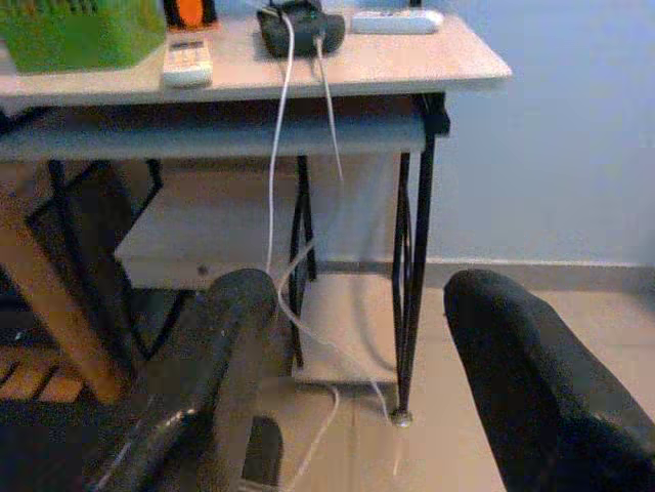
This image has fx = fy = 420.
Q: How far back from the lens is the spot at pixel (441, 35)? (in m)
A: The depth is 0.610 metres.
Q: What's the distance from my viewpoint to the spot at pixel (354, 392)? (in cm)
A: Roughly 93.0 centimetres from the viewpoint.
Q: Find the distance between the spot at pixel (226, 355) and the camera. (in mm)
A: About 67 millimetres from the camera.
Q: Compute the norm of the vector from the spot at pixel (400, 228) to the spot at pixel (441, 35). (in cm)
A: Straight line: 38.0 centimetres.
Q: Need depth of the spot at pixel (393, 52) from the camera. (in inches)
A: 21.2 inches or so.
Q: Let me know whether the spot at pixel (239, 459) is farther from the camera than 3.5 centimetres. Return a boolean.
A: True
